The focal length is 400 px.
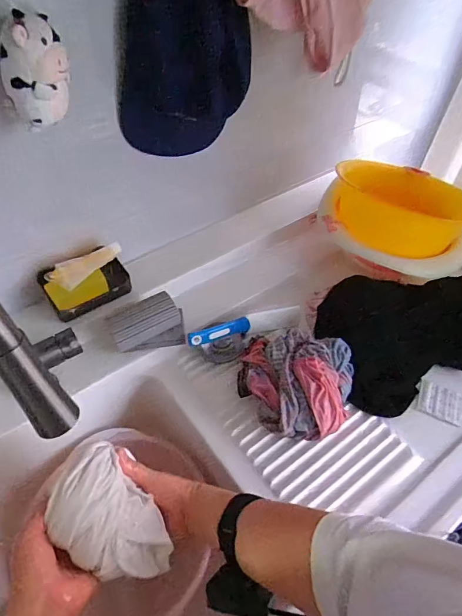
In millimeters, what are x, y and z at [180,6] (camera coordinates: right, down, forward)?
(-60, -356, 475)

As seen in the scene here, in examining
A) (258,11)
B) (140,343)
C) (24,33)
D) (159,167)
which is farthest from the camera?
(159,167)

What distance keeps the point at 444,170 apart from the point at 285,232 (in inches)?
14.82

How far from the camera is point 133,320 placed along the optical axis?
60.6 cm

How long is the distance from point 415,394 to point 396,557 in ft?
1.151

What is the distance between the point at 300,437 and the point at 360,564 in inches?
9.59

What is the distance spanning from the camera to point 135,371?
2.169 ft

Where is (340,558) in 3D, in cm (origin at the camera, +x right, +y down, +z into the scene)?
(8.9, 20.4, 32.7)

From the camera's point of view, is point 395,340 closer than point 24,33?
No

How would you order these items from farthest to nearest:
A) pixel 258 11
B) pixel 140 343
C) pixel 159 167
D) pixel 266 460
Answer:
pixel 159 167 > pixel 140 343 > pixel 266 460 > pixel 258 11

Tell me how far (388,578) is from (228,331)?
16.68 inches

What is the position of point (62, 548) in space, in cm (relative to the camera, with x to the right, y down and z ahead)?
(-16.9, 24.1, 40.3)

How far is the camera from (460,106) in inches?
29.83

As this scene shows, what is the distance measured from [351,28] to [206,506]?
643 mm

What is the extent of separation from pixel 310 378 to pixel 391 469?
17.3 cm

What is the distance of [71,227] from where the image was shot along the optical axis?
0.697 m

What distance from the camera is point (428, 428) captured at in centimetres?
59.7

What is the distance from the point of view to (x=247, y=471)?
0.551 metres

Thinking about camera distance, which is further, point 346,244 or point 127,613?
point 346,244

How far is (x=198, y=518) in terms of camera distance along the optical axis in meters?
0.486

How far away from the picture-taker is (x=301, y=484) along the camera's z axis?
1.758 feet

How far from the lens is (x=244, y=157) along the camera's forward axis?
76.5 centimetres

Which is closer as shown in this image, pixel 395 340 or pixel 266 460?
pixel 266 460
